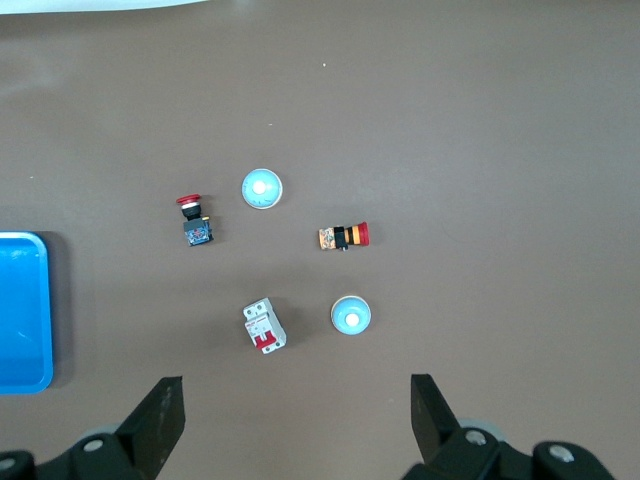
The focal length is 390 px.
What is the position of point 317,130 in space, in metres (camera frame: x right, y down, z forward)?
(-0.008, -0.179, 0.622)

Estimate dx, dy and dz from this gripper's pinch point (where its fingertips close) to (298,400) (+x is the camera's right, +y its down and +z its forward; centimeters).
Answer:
(-2.9, 20.7, 48.3)

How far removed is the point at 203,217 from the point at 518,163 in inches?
20.36

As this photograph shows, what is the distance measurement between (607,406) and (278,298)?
576 millimetres

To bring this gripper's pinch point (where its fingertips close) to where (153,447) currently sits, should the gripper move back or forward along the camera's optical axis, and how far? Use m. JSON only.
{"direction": "back", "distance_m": 0.041}

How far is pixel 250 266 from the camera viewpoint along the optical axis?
63.6 cm

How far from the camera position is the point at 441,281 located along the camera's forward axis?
24.88 inches

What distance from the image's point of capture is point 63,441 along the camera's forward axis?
0.658 meters

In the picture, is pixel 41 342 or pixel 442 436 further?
pixel 41 342

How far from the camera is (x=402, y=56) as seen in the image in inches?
24.13

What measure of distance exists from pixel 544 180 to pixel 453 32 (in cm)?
27.8

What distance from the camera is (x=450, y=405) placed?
643mm

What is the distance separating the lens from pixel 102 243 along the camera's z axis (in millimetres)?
637

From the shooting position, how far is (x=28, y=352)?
0.646 m

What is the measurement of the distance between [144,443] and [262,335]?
46.6 cm

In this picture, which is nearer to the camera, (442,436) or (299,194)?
(442,436)

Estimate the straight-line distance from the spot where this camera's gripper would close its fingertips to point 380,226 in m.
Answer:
0.484

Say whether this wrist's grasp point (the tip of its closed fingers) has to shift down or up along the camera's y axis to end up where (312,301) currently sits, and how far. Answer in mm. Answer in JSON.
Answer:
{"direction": "down", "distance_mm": 39}

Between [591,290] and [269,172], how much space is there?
557mm

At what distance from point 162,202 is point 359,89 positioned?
14.49 inches

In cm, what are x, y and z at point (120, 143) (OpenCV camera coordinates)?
(-33.0, -16.0, 62.8)

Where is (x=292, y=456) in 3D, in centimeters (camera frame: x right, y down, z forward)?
(-5.0, 36.5, 65.3)

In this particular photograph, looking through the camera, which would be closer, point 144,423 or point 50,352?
point 144,423

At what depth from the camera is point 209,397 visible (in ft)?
2.130

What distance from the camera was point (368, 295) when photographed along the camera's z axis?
0.635 m
